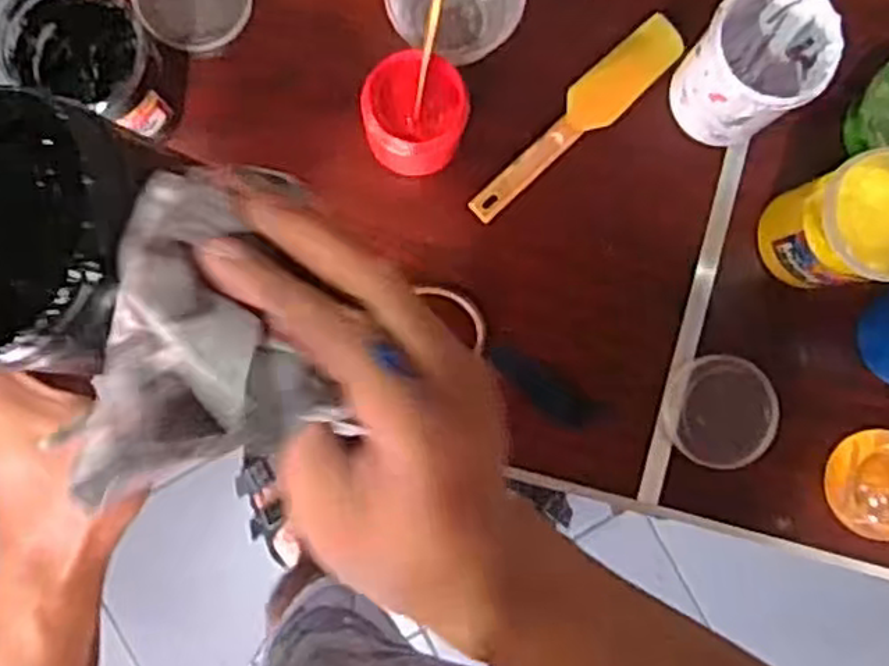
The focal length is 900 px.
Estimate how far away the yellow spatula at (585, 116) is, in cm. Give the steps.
Opposite edges: (470, 211), (677, 29)
Real size ≈ 24.5 cm
Size in pixels = √((677 − 470)² + (211 − 29)²) = 276 px
Depth = focal length × real size ÷ size in pixels = 900 × 24.5 ÷ 276 = 79.9 cm
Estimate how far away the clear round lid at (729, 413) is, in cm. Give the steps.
Opposite edges: (665, 414), (781, 414)
Real size ≈ 10.3 cm
Size in pixels = 781 − 665 = 116 px
Depth = focal length × real size ÷ size in pixels = 900 × 10.3 ÷ 116 = 79.9 cm
